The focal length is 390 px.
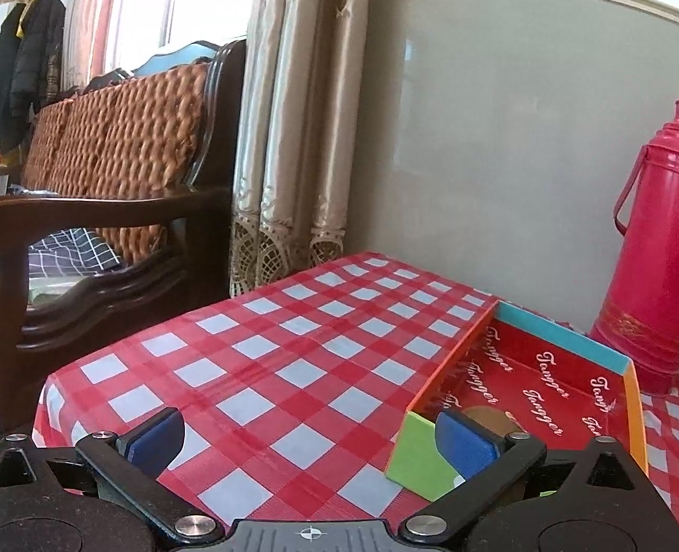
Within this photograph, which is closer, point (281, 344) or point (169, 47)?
point (281, 344)

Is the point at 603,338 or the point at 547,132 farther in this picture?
the point at 547,132

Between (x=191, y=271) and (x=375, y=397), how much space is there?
537mm

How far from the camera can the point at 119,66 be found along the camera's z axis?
4.287ft

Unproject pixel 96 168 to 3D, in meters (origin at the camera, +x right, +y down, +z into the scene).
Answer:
(-0.679, -0.325, 0.937)

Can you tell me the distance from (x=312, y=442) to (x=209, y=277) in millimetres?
567

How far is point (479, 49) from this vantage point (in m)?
0.532

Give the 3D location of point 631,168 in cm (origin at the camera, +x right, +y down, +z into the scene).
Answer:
(42.3, -16.7, 44.0)

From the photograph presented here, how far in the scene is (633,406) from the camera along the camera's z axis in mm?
248

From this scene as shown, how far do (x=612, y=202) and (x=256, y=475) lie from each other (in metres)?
0.569

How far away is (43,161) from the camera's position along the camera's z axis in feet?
4.176

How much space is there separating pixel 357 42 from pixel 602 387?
60.6 cm

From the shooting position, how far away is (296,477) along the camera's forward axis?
8.42 inches

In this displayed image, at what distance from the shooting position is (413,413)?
20.2cm

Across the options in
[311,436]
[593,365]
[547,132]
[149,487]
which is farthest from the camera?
[547,132]

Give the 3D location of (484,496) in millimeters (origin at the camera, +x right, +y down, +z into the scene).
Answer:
(30, 43, 66)

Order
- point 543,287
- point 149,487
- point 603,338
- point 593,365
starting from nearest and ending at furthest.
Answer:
point 149,487 < point 593,365 < point 603,338 < point 543,287

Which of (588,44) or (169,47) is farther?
(169,47)

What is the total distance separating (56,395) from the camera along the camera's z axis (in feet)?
0.779

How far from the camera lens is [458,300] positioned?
1.726 ft

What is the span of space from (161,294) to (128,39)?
4.232ft

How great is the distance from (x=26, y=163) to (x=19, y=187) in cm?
16.2

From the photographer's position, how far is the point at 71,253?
75.2 centimetres
